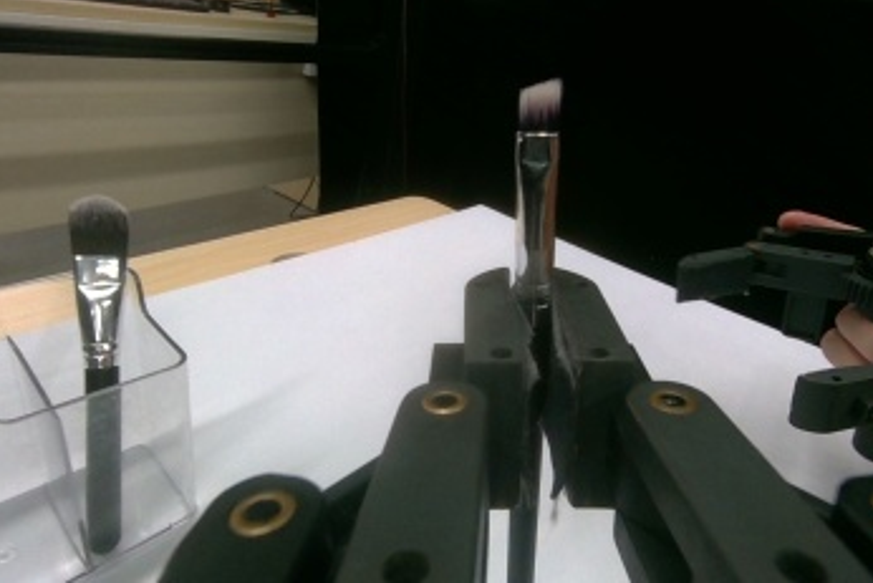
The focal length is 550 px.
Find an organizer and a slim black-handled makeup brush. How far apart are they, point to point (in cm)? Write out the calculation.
Organizer: at (18, 463), depth ≈ 17.5 cm
Slim black-handled makeup brush: at (97, 213), depth ≈ 21.8 cm
Offset across the image ≈ 8.6 cm
Depth offset = 21.8 - 17.5 = 4.3 cm
Distance = √(offset across the image² + depth offset²) = √(8.6² + 4.3²) = 9.6 cm
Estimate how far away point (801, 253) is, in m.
0.26
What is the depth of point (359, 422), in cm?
31.3
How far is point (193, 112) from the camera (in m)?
1.46
